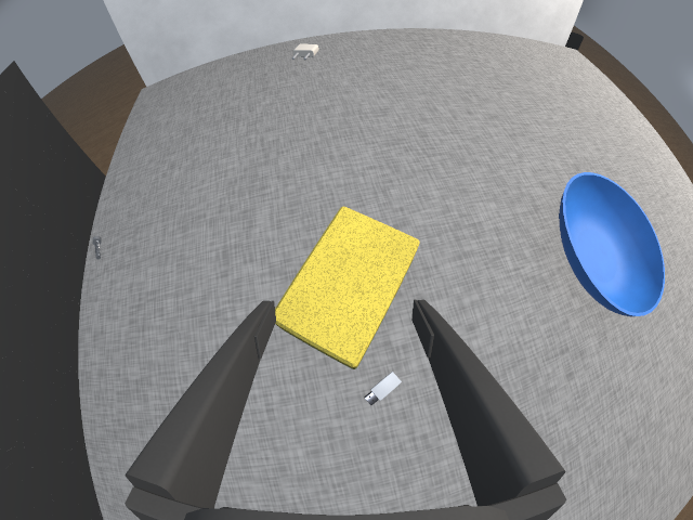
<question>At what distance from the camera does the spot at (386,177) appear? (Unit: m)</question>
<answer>0.270 metres</answer>
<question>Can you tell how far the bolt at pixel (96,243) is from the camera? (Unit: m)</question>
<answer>0.246 metres</answer>
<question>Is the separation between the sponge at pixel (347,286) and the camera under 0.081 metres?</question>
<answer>no</answer>
